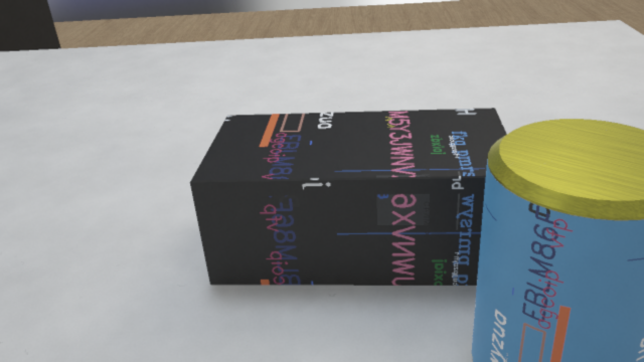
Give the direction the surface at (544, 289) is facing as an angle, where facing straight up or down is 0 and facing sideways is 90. 90 deg.
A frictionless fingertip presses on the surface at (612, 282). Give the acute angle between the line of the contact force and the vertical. 90 deg.
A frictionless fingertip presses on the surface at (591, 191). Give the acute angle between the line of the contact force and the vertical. 0 deg.
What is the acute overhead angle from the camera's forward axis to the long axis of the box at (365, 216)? 83 deg.
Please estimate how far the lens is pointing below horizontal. 29 deg.
